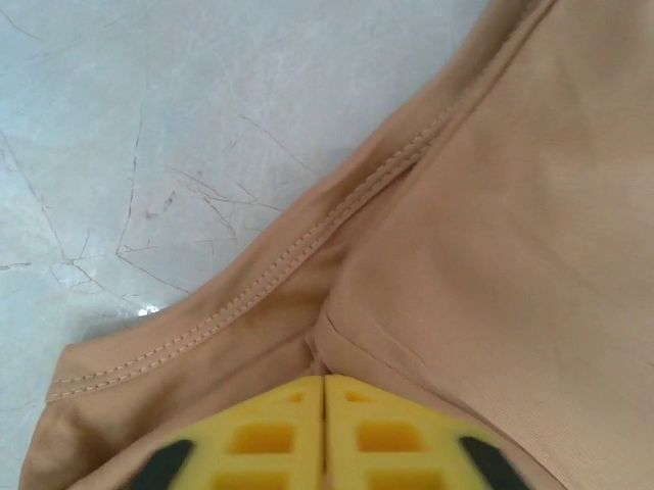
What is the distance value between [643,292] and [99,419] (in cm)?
15.5

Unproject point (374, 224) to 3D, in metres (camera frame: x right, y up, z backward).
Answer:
(0.015, 0.006, -0.110)

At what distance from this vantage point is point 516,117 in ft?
0.34

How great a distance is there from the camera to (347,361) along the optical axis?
4.29 inches

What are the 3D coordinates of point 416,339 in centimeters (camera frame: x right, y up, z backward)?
(2.6, -2.6, -11.1)

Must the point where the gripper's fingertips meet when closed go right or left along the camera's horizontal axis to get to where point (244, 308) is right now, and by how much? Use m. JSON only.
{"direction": "left", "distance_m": 0.022}

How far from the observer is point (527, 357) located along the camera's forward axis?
0.11 metres

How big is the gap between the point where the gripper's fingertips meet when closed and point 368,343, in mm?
23

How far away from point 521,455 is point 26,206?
0.15 m

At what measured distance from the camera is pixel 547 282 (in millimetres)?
110

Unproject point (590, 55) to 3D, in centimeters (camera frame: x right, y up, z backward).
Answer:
(6.9, 4.9, -10.2)

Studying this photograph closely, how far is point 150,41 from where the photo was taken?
4.11 inches

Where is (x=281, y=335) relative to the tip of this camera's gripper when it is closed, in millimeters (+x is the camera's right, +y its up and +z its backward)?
(-12, 10, -22)

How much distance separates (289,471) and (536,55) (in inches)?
4.35

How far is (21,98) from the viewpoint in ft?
0.35

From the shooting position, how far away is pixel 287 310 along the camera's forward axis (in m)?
0.11

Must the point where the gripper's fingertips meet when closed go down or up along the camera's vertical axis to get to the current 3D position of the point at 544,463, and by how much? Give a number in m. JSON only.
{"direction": "down", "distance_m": 0.027}

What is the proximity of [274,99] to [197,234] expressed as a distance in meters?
0.04

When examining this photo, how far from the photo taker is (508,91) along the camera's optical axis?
0.10 m

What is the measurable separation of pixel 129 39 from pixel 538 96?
10.8 cm

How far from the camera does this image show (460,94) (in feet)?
0.34

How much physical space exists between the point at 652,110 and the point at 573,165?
0.02 m
